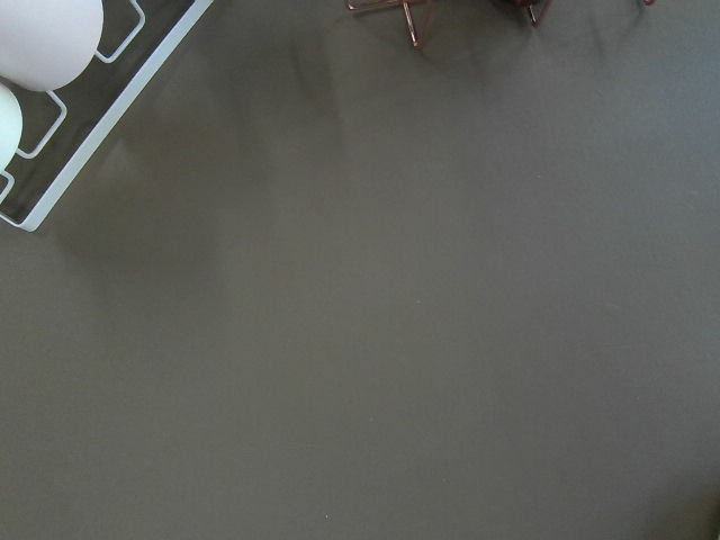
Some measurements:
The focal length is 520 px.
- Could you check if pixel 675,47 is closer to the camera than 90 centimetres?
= yes
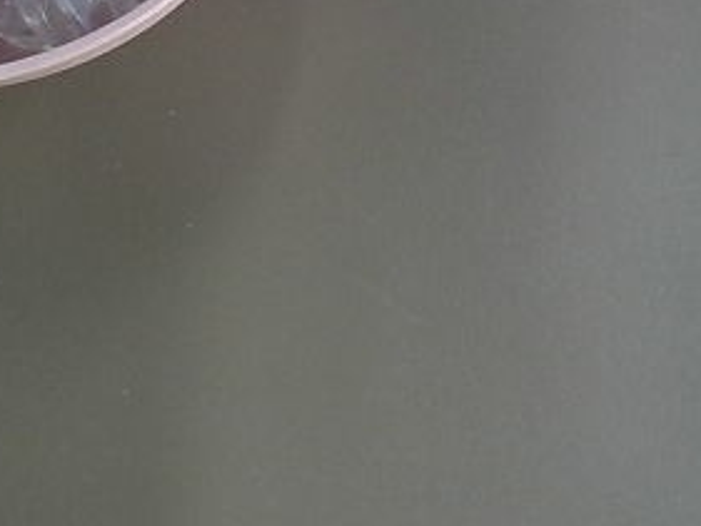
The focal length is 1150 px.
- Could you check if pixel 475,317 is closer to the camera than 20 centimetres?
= no
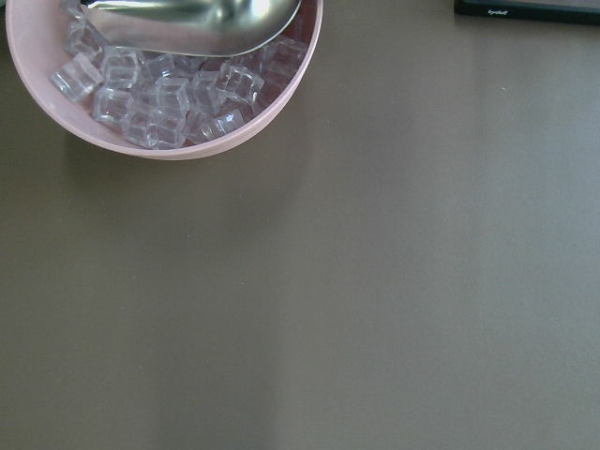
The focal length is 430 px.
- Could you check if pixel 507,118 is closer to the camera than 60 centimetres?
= yes
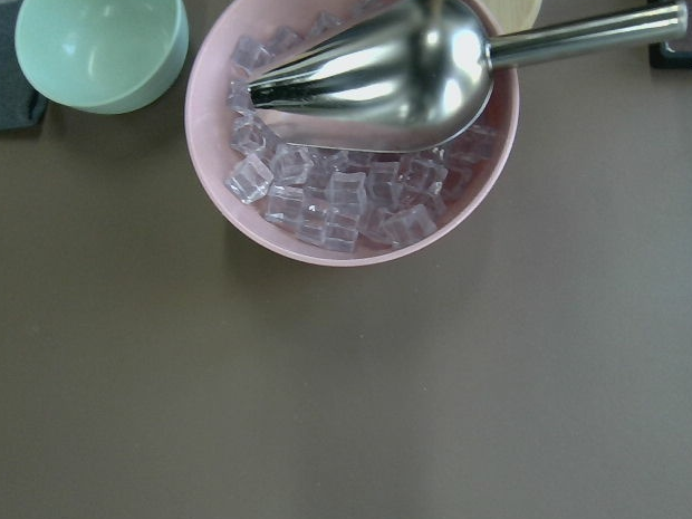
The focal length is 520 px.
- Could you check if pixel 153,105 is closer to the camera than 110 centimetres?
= yes
